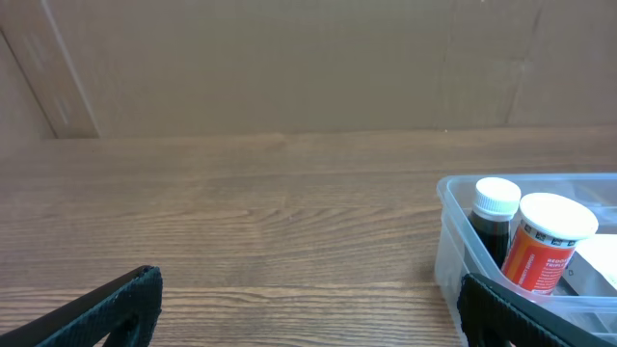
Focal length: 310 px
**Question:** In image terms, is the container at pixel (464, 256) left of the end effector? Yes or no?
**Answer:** No.

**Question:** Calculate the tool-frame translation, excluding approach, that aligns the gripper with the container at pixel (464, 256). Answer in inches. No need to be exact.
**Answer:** Right 4in, down 3in.

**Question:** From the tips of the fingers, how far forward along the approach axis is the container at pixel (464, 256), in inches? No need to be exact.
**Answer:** 4in.

